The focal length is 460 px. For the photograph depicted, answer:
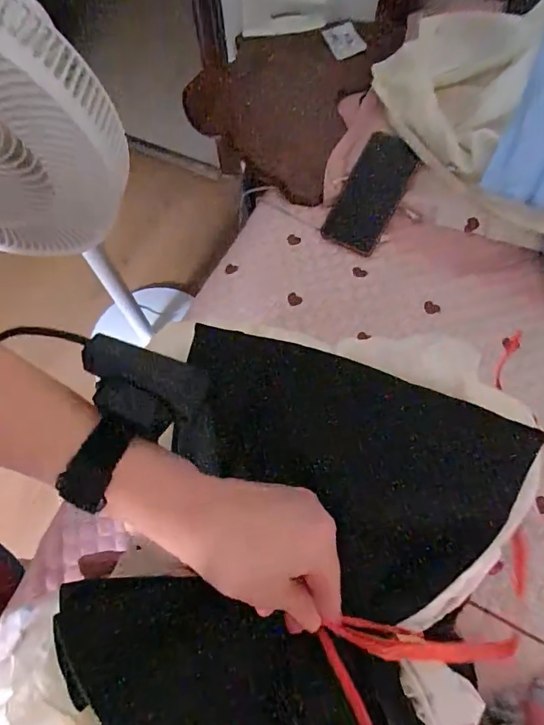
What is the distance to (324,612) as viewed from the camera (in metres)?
0.28

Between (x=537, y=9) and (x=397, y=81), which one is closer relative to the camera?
(x=537, y=9)

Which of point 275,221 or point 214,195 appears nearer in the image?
point 275,221

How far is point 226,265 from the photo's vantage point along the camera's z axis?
0.63 metres

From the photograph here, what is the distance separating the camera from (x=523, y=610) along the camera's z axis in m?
0.47

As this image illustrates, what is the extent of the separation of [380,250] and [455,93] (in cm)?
21.9

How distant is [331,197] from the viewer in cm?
65.3

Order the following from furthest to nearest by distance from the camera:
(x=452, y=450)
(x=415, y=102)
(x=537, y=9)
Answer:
(x=415, y=102)
(x=537, y=9)
(x=452, y=450)

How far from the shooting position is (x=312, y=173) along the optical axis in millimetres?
663

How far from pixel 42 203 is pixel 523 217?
58.9 centimetres

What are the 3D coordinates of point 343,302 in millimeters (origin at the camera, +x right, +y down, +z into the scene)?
(94, -80, 611)

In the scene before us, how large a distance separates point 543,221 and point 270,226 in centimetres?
35.2

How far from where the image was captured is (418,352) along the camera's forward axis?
389 mm

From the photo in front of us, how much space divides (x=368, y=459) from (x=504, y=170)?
1.413 ft

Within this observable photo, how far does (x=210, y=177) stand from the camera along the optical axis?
83.5 centimetres

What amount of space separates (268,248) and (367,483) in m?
0.40

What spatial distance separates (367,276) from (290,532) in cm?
42.7

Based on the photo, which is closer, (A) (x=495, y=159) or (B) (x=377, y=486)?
(B) (x=377, y=486)

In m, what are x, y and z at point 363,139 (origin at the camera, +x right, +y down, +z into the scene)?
(0.129, -0.315, 0.648)

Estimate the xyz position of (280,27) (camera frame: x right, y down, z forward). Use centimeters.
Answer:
(1.7, -62.7, 85.4)

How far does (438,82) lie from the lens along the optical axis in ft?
1.97

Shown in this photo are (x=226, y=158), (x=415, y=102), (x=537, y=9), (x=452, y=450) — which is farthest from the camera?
(x=226, y=158)

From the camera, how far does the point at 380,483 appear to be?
329mm
